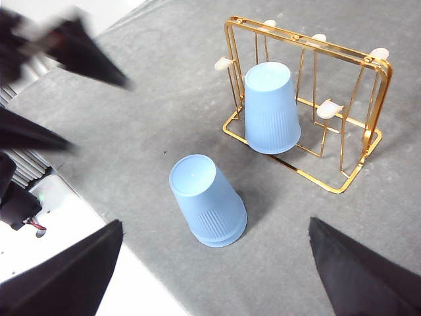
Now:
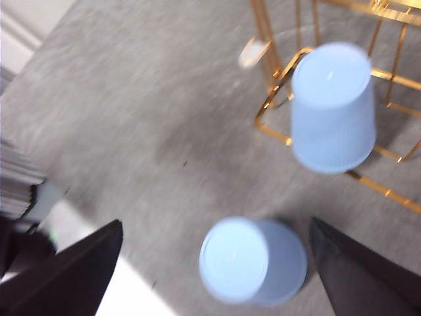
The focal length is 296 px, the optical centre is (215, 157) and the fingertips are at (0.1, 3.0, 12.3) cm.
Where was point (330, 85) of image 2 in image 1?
[266, 80]
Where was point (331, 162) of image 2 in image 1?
[267, 145]
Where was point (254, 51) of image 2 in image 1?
[224, 62]
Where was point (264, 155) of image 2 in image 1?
[226, 149]
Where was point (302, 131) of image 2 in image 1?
[251, 116]
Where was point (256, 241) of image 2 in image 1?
[210, 163]
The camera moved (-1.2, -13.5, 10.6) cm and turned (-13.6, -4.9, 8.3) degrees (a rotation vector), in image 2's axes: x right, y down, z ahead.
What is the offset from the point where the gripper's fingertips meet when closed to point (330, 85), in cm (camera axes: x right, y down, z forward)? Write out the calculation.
In image 1: (266, 80)
Lens distortion: small
Without the rotation = (266, 80) rotated by (13.6, 4.9, -8.3) degrees = (281, -13)
Shift in y = -13 − 85 = -98 px
Pixels from centre = -13 − 157 = -170 px
Depth = (focal length × move down − pixels from centre × move ahead) / shift = (296 × (-13.5) − (-170) × 10.6) / (-98) = (-3996 − (-1802)) / (-98) = -2194 / (-98) = 22.4 cm
Right of the camera = (x − centre x) × depth / focal length = (330 − 215) × 22.4 / 296 = 8.7 cm
Down from the camera = (y − centre y) × depth / focal length = (85 − 157) × 22.4 / 296 = -5.4 cm
Offset = (right, down, depth) − fingertips = (8.7, -5.4, 22.4) − (0.1, 3.0, 12.3) = (8.6, -8.4, 10.1) cm
Is that point where the fingertips would close? no
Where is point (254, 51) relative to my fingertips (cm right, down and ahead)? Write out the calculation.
In image 1: (224, 62)
Lens distortion: small
Without the rotation = (224, 62) rotated by (13.6, 4.9, -8.3) degrees = (231, -26)
Shift in y = -26 − 51 = -77 px
Pixels from centre = -26 − 157 = -183 px
Depth = (focal length × move down − pixels from centre × move ahead) / shift = (296 × (-13.5) − (-183) × 10.6) / (-77) = (-3996 − (-1939.8)) / (-77) = -2056.2 / (-77) = 26.7 cm
Right of the camera = (x − centre x) × depth / focal length = (254 − 215) × 26.7 / 296 = 3.5 cm
Down from the camera = (y − centre y) × depth / focal length = (51 − 157) × 26.7 / 296 = -9.6 cm
Offset = (right, down, depth) − fingertips = (3.5, -9.6, 26.7) − (0.1, 3.0, 12.3) = (3.4, -12.6, 14.4) cm
Is that point where the fingertips would close? no
